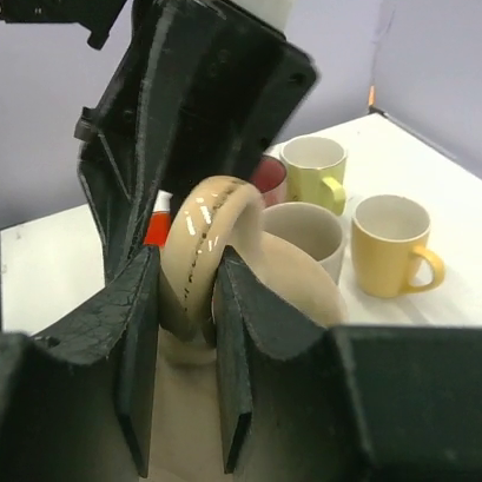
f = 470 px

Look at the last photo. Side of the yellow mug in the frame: right.
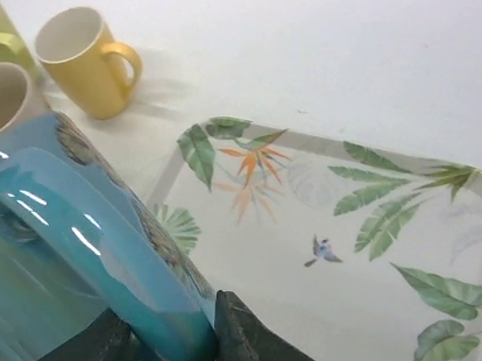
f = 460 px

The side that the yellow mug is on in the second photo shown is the left.
